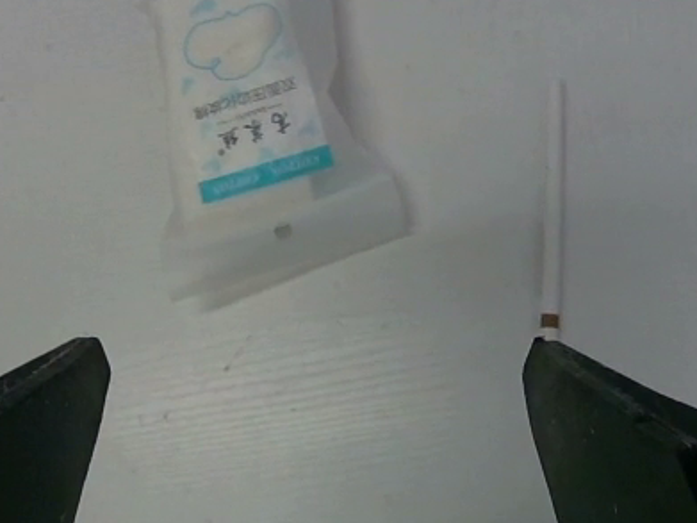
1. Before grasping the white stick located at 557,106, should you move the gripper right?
Yes.
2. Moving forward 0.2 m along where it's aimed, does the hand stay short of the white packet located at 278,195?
No.
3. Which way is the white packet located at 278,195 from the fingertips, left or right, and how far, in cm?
Close to 1.5 cm left.
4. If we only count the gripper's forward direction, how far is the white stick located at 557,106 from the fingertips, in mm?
Close to 187 mm.
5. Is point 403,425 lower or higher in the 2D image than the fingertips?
Point 403,425 is lower in the 2D image.
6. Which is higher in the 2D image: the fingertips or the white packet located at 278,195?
The white packet located at 278,195 is higher in the 2D image.
